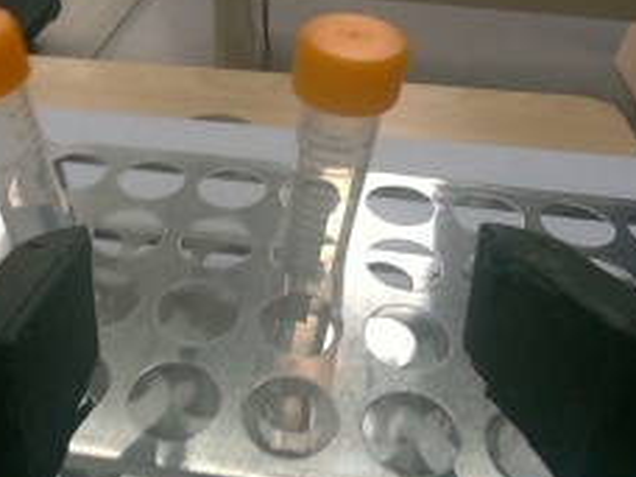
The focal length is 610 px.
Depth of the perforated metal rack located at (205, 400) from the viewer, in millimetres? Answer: 106 millimetres
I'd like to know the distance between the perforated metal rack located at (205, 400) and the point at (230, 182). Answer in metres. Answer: 0.087 metres
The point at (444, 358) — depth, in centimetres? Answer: 12.0 centimetres
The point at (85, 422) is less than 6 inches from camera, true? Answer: Yes
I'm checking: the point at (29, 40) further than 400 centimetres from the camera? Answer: No
